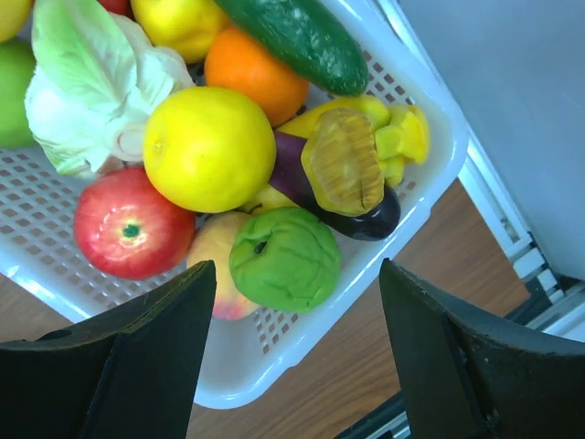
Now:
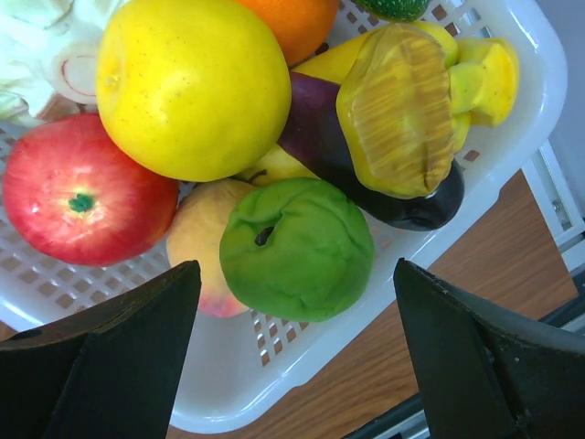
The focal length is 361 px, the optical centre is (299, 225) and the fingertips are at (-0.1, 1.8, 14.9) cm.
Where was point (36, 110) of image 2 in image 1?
[96, 167]
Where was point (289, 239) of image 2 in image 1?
[278, 248]
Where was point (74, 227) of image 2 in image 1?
[125, 248]
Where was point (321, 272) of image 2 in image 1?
[300, 270]
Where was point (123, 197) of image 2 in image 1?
[160, 225]
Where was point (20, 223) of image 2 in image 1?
[87, 247]
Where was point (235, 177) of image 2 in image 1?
[238, 210]
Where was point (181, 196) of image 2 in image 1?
[195, 226]
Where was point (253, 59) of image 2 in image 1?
[249, 130]
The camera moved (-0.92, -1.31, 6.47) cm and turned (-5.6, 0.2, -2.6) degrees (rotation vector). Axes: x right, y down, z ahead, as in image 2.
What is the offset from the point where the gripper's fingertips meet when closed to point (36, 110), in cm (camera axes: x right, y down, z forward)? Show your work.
Same point in image 1: (96, 167)
Lens distortion: small
Corrected for the turn = (96, 167) rotated by (5.6, -0.2, 2.6) degrees = (94, 120)
Disparity in x = 94 - 36 = 58 px
Pixels from centre = 94 - 299 = -205 px
Depth = (focal length · move right - pixels from centre · move ahead) / disparity = (361 · (-0.92) - (-205) · 6.47) / 58 = (-332.12 - (-1326.35)) / 58 = 994.23 / 58 = 17.1 cm
Right of the camera ≈ -12.7 cm
Down from the camera ≈ -5.6 cm
Offset = (right, down, depth) - fingertips = (-12.7, -5.6, 17.1) - (-0.1, 1.8, 14.9) = (-12.6, -7.4, 2.2) cm
Is that point where the fingertips would close? no
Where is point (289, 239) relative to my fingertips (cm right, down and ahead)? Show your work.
Same point in image 1: (278, 248)
Lens distortion: small
Corrected for the turn = (278, 248) rotated by (5.6, -0.2, 2.6) degrees = (277, 212)
Disparity in y = 212 - 239 = -27 px
Pixels from centre = 212 - 225 = -13 px
Depth = (focal length · move down - pixels from centre · move ahead) / disparity = (361 · (-1.31) - (-13) · 6.47) / (-27) = (-472.91 - (-84.11)) / (-27) = -388.8 / (-27) = 14.4 cm
Right of the camera = (x - centre x) · depth / focal length = (289 - 299) · 14.4 / 361 = -0.4 cm
Down from the camera = (y - centre y) · depth / focal length = (239 - 225) · 14.4 / 361 = 0.6 cm
Offset = (right, down, depth) - fingertips = (-0.4, 0.6, 14.4) - (-0.1, 1.8, 14.9) = (-0.3, -1.2, -0.5) cm
Is that point where the fingertips would close? maybe
